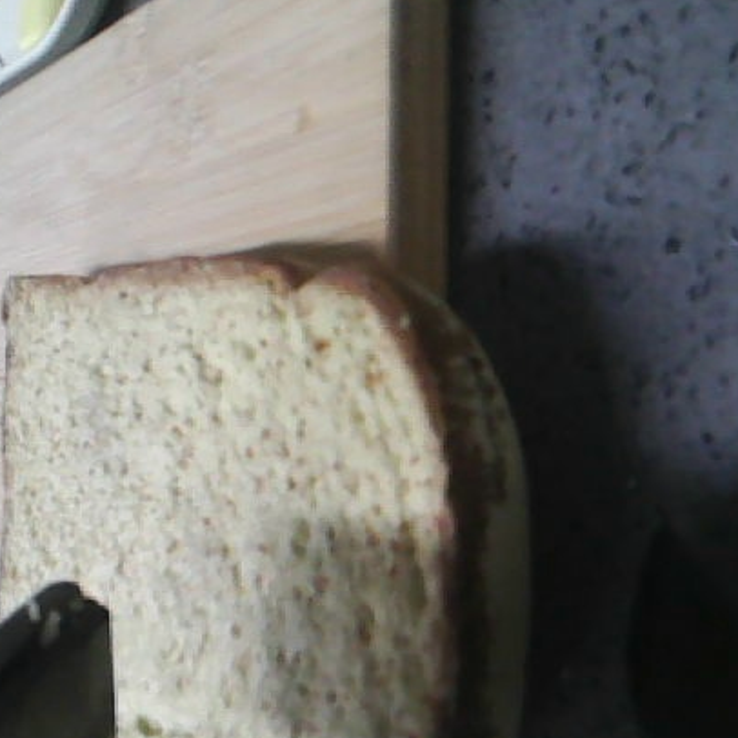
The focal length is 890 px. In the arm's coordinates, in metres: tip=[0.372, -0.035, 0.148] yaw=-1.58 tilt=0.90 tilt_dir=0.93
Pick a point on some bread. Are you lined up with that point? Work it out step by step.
Bread: pixel (248, 453)
Where the gripper would land if lowered vertically: (408, 634)
Offset right in the picture: about -0.033 m
Offset up in the picture: about 0.026 m
Picture right, in the arm's axes = (cos(yaw), sin(yaw)) = (cos(-1.58), sin(-1.58)) = (-0.009, -1.000)
Picture up, in the arm's axes = (-sin(yaw), cos(yaw)) = (1.000, -0.009)
Move = offset right * picture right + offset up * picture up = -0.033 * (-0.009, -1.000) + 0.026 * (1.000, -0.009) = (0.026, 0.033) m
Goal = tip + move = (0.372, -0.035) + (0.026, 0.033) = (0.398, -0.002) m
Length of the move = sqrt(0.026^2 + 0.033^2) = 0.042 m
Lined up (within 0.02 m)? 0.042 >= 0.02, so no
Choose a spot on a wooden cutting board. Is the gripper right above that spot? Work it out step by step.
Wooden cutting board: pixel (244, 115)
Where the gripper would land if lowered vertically: (408, 634)
Offset right in the picture: about -0.057 m
Offset up in the picture: about 0.097 m
Picture right, in the arm's axes = (cos(yaw), sin(yaw)) = (cos(-1.58), sin(-1.58)) = (-0.009, -1.000)
Picture up, in the arm's axes = (-sin(yaw), cos(yaw)) = (1.000, -0.009)
Move = offset right * picture right + offset up * picture up = -0.057 * (-0.009, -1.000) + 0.097 * (1.000, -0.009) = (0.098, 0.056) m
Goal = tip + move = (0.372, -0.035) + (0.098, 0.056) = (0.470, 0.021) m
Length of the move = sqrt(0.098^2 + 0.056^2) = 0.113 m
Lined up (within 0.02 m)? 0.113 >= 0.02, so no
